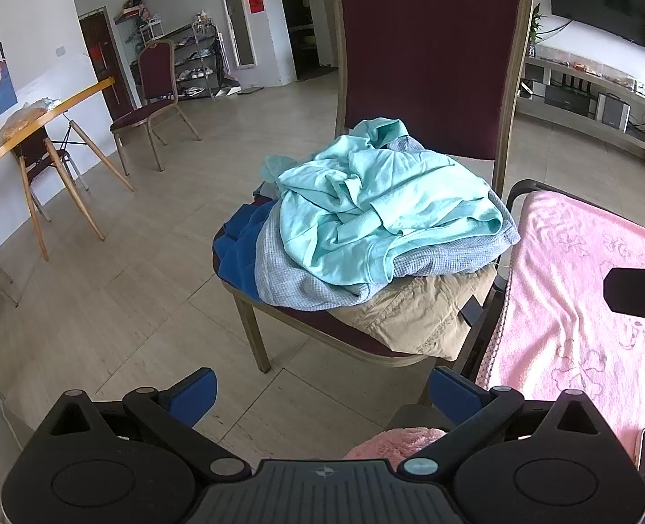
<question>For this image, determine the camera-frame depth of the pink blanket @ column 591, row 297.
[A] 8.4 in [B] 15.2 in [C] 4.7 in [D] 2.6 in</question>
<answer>[B]</answer>
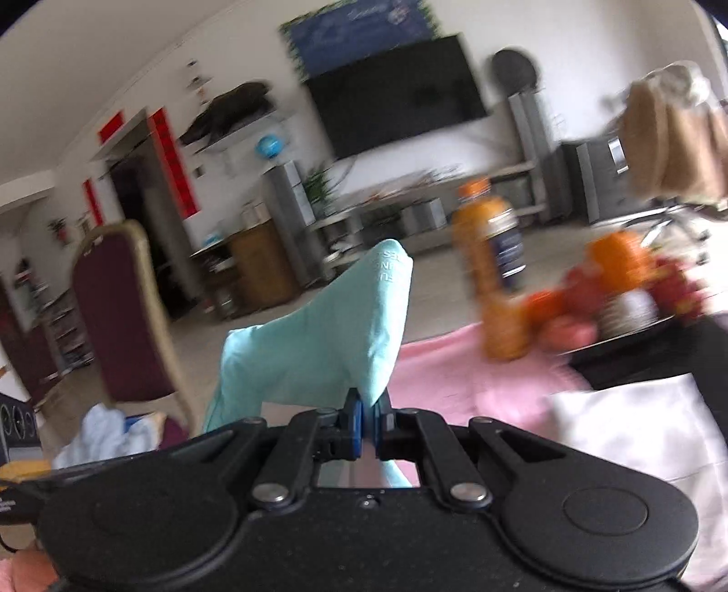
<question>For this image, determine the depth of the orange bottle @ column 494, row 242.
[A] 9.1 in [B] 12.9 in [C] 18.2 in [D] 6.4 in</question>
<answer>[C]</answer>
